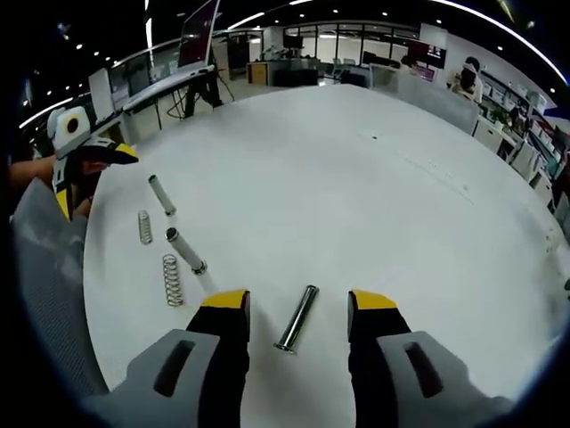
Operator: Estimate the camera's range to the spot at (x=269, y=113). Roughly is fine.
Robot: Around 449 mm.
Operator: The spot at (x=187, y=284) to the spot at (x=321, y=278), how far? Roughly is fine.
Robot: Around 125 mm.
Operator: Could you check if the spot at (x=187, y=284) is closer to the camera than 200 mm?
Robot: Yep.
Operator: the spot at (x=249, y=149) or the spot at (x=321, y=278) nearer to camera
Robot: The spot at (x=321, y=278).
